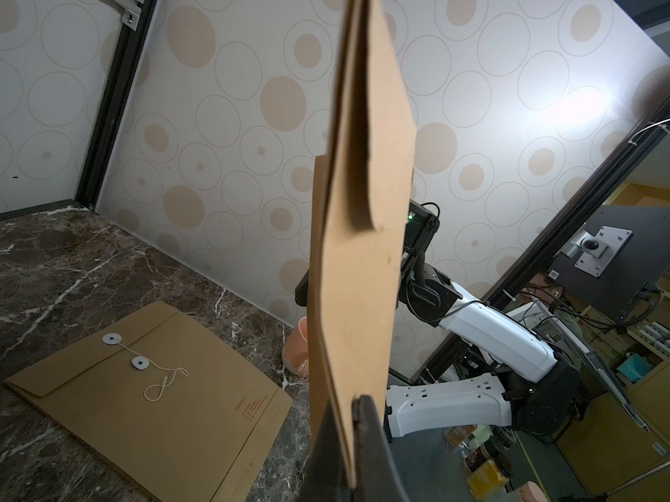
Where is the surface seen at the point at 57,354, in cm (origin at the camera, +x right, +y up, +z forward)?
(-39.6, -13.8, 42.3)

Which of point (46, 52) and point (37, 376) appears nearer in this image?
point (37, 376)

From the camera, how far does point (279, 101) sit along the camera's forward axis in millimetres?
643

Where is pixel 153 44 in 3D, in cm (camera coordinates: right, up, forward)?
(-39.4, 42.1, 63.3)

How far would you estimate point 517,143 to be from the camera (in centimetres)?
62.0

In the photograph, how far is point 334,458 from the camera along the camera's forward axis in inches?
2.64

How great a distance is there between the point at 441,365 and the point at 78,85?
1055mm

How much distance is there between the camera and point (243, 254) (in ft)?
2.532

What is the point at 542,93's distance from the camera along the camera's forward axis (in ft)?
1.914

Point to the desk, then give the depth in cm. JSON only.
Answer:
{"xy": [80, 269], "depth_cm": 55.4}

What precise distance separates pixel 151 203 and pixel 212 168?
0.627 ft

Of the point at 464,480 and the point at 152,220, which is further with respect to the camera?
the point at 152,220

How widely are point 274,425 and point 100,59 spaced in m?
0.762

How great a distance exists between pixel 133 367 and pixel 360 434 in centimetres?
52.5

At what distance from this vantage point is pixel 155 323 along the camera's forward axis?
54.3cm

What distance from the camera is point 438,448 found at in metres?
0.685

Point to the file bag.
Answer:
(359, 282)

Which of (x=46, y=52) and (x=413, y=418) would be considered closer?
(x=413, y=418)

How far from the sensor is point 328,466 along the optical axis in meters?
0.065
